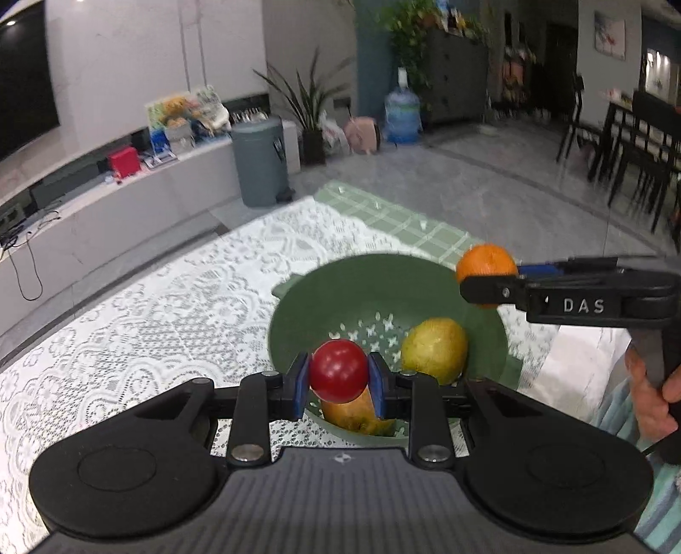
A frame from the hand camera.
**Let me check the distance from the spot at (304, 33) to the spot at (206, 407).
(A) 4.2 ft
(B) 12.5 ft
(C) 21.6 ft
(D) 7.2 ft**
(D) 7.2 ft

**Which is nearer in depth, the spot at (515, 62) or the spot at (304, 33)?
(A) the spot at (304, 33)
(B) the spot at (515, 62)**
(A) the spot at (304, 33)

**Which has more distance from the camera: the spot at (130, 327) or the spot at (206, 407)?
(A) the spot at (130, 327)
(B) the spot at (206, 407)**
(A) the spot at (130, 327)

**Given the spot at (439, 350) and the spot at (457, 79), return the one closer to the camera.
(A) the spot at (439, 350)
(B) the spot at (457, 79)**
(A) the spot at (439, 350)

